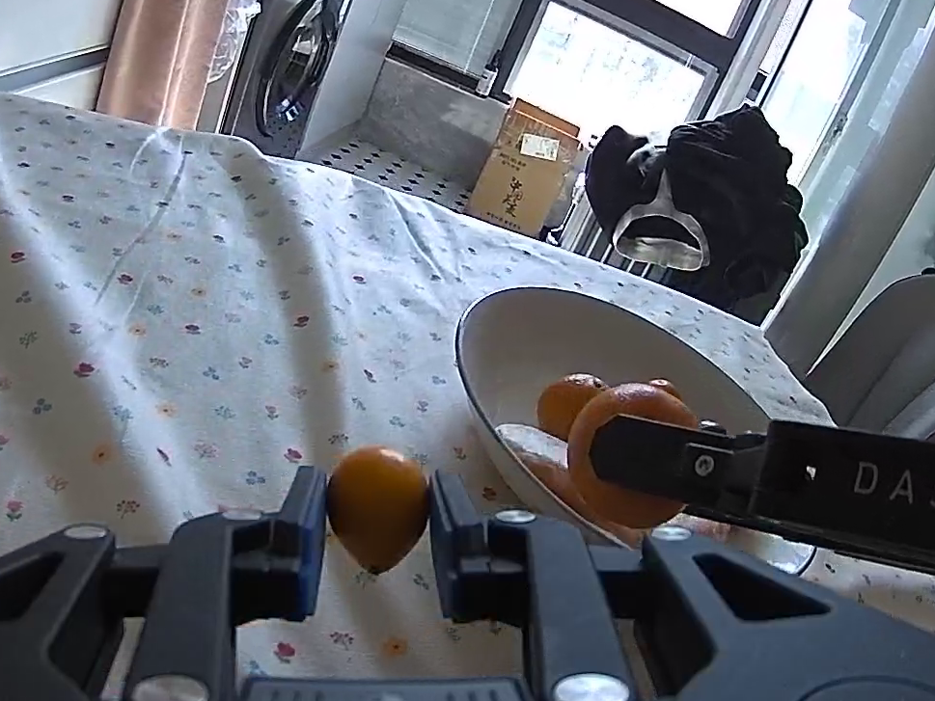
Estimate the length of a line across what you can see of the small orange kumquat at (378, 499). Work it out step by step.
Physical size: about 2.6 cm
Edge pixels: (378, 446), (378, 574)
Size in pixels = 574 - 446 = 128 px
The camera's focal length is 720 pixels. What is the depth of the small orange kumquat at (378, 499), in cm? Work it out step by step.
Depth = focal length * physical size / size in pixels = 720 * 2.6 / 128 = 14.6 cm
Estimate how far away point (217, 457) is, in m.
0.260
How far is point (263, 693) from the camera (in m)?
0.057
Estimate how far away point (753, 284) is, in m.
1.165
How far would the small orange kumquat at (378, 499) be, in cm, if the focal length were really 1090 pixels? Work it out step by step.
Depth = focal length * physical size / size in pixels = 1090 * 2.6 / 128 = 22.1 cm
